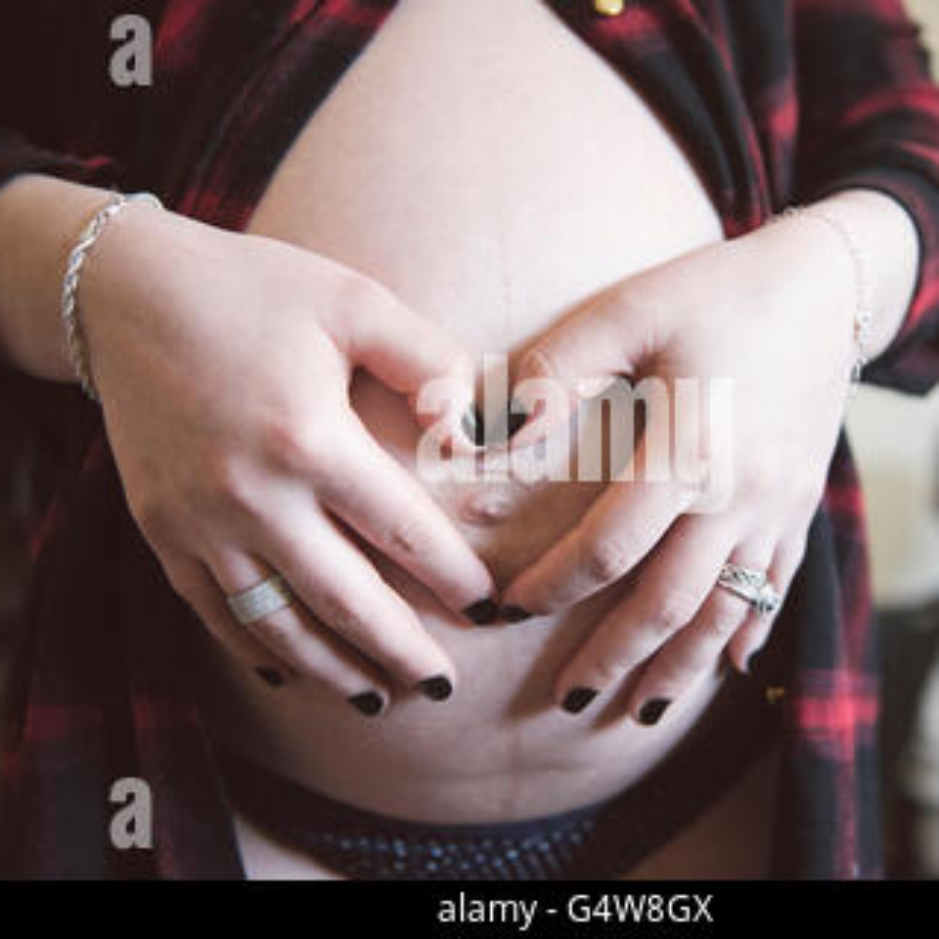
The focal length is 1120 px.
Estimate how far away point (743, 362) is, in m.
0.34
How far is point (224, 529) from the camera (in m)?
0.32
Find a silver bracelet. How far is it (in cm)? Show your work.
Position in the image: (74, 280)
Edge pixels: (80, 385), (112, 195)
Size in pixels = √((112 − 80)² + (385 − 195)²) = 193 px
True size ≈ 5.8 cm
Depth = focal length × true size / size in pixels = 1120 × 5.8 / 193 = 33.7 cm
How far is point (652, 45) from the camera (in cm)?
40.0
